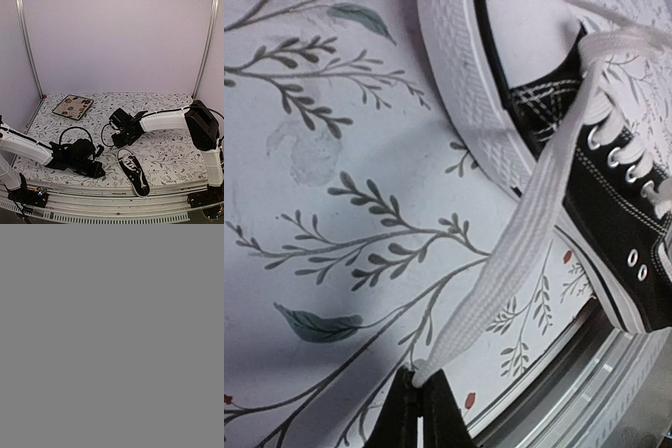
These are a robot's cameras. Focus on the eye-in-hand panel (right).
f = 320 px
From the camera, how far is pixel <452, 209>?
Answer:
I'd say 11.7 centimeters.
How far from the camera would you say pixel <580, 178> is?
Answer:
The camera is 11.3 centimeters from pixel <580, 178>.
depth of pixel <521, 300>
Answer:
Roughly 14.1 centimeters from the viewpoint.
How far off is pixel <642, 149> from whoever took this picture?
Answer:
Roughly 12.3 centimeters from the viewpoint.
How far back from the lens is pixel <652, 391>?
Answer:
The depth is 29.6 centimeters.
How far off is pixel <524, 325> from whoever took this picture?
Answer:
14.4 centimeters from the camera.
